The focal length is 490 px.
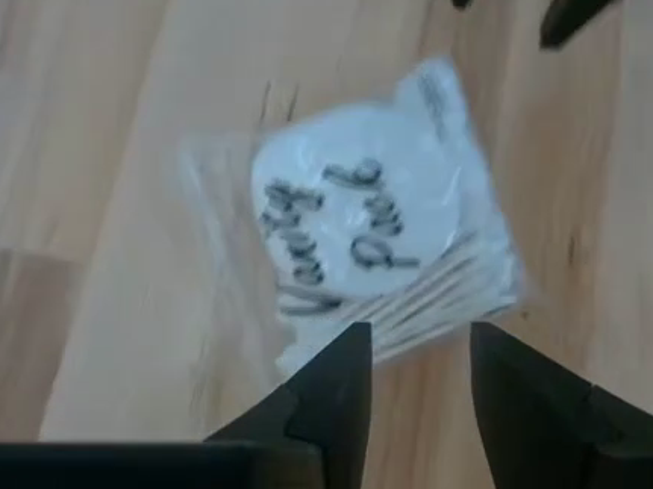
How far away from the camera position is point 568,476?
59mm

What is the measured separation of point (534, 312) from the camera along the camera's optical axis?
0.166 meters

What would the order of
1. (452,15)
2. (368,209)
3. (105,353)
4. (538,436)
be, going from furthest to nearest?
(452,15)
(105,353)
(368,209)
(538,436)

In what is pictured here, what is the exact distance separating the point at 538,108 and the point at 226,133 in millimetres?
117

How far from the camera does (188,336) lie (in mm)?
170

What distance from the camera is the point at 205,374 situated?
0.548ft

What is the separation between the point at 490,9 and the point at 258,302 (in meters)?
0.144

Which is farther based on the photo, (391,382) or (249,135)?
(249,135)

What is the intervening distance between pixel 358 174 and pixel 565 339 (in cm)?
9.3

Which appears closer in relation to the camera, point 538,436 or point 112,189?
point 538,436

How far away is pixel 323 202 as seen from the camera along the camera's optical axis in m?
0.149

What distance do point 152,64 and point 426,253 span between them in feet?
0.409

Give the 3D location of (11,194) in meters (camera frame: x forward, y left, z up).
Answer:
(0.183, 0.108, 0.017)

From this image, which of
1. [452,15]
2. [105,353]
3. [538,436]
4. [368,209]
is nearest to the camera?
[538,436]

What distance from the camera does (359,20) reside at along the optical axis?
0.191 metres

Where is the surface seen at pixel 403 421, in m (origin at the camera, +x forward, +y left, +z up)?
(0.161, -0.026, -0.059)

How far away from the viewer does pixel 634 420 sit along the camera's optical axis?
59 mm

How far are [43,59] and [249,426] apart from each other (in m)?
0.184

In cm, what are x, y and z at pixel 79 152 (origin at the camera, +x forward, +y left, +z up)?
(18.5, 8.7, 3.3)

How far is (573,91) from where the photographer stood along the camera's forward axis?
182 mm

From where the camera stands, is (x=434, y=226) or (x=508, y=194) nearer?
(x=434, y=226)

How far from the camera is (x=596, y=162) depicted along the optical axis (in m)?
0.176

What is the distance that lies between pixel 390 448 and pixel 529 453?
0.314 ft
